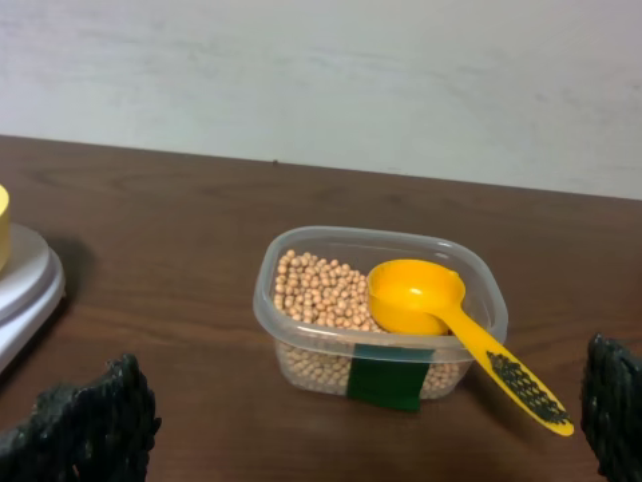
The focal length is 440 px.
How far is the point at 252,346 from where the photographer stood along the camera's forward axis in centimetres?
32.3

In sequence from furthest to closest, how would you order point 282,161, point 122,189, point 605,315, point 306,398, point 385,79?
point 282,161
point 385,79
point 122,189
point 605,315
point 306,398

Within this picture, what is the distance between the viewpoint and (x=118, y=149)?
60.2cm

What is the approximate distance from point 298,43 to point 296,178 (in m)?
0.166

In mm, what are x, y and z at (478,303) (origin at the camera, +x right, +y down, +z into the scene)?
(107, 42, 288)

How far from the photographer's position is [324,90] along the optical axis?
0.559m

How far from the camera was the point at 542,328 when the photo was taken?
1.184 feet

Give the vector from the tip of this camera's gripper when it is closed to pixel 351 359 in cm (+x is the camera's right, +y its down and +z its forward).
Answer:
(1.1, 3.6, 16.1)

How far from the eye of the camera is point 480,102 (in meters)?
0.560

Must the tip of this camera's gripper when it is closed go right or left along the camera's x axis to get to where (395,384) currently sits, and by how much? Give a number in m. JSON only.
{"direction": "right", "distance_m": 0.040}

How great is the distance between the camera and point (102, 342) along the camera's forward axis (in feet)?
1.039

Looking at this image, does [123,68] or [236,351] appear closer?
[236,351]

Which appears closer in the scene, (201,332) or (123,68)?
(201,332)

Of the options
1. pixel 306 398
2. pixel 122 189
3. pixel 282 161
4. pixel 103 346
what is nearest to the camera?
pixel 306 398

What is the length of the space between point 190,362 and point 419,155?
42.2 centimetres

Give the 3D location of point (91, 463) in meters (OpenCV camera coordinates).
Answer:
(-0.042, 0.041, 0.083)

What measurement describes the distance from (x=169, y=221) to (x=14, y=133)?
31.7 centimetres

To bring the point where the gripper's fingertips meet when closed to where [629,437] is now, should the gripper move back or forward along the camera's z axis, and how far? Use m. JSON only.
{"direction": "back", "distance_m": 0.025}

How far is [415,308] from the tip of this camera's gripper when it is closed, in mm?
182

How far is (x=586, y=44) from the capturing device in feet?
1.704

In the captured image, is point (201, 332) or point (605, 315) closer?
point (201, 332)

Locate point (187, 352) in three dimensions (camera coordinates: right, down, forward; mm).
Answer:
(-93, 79, 314)

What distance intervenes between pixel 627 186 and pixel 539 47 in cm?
26.3

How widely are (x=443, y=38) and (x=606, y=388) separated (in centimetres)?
53.3

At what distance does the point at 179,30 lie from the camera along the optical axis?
0.530 m

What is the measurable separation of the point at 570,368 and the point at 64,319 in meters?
0.385

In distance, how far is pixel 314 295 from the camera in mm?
297
